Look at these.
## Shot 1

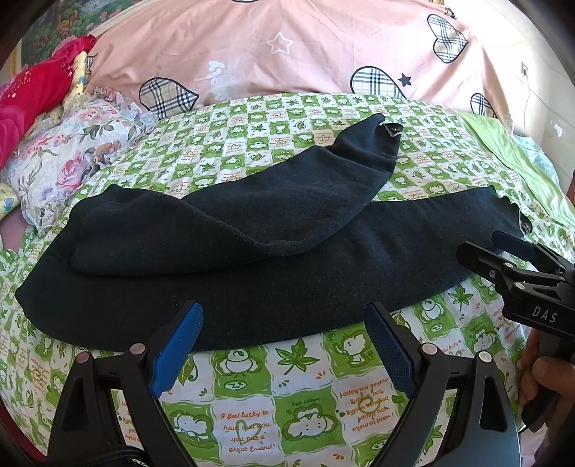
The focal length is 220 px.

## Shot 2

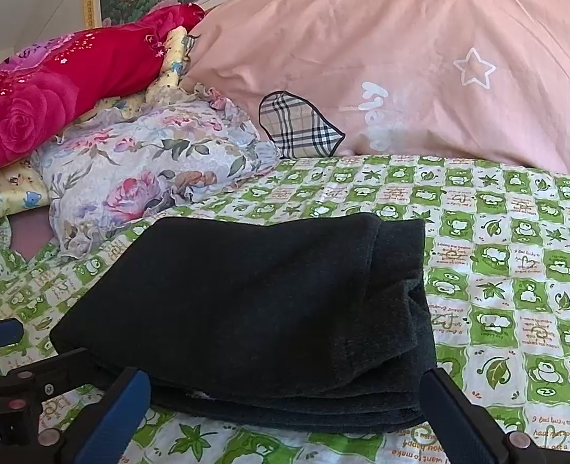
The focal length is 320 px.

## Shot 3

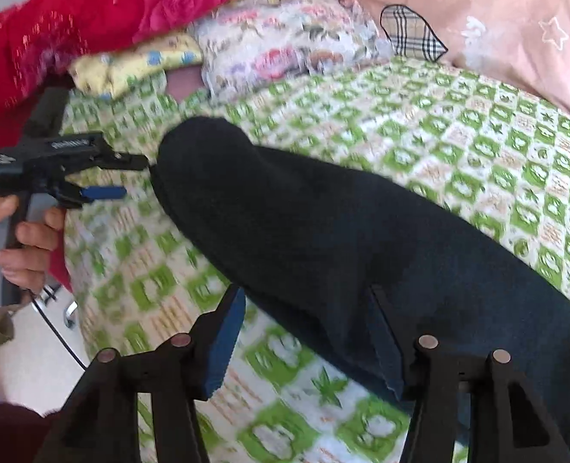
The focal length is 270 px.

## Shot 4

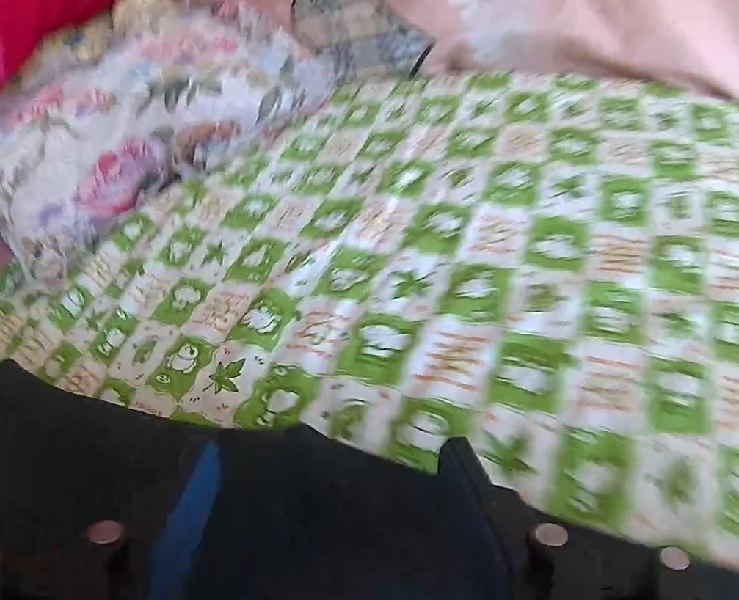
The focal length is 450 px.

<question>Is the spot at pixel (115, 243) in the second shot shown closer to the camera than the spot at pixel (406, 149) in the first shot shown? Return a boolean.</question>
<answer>False</answer>
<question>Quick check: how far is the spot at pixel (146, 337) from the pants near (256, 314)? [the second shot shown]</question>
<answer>6.8 centimeters</answer>
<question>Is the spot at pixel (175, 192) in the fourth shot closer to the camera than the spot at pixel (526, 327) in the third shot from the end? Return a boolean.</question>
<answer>False</answer>
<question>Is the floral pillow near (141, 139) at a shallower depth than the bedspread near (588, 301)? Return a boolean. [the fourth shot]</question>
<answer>False</answer>
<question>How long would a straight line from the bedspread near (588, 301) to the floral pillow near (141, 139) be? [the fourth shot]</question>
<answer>43.0 centimeters</answer>
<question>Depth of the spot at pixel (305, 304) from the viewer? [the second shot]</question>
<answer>16.6 centimeters</answer>
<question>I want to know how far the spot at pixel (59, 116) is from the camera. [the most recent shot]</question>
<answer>37.4 centimeters</answer>
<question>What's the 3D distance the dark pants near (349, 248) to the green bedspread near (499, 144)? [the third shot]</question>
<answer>27.9 centimeters</answer>
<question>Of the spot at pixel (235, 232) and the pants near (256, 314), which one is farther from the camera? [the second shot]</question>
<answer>The spot at pixel (235, 232)</answer>
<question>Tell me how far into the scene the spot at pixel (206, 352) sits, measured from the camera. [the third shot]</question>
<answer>7.5 centimeters</answer>
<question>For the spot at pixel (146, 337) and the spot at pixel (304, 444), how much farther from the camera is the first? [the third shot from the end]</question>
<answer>2.6 centimeters</answer>
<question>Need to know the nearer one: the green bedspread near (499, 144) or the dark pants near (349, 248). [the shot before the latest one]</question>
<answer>The dark pants</answer>
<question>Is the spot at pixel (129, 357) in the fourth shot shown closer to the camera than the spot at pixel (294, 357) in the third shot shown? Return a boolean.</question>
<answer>False</answer>
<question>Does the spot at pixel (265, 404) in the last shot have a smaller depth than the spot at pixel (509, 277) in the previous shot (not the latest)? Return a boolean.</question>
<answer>False</answer>
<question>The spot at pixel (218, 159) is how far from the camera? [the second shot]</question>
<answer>53.7 centimeters</answer>
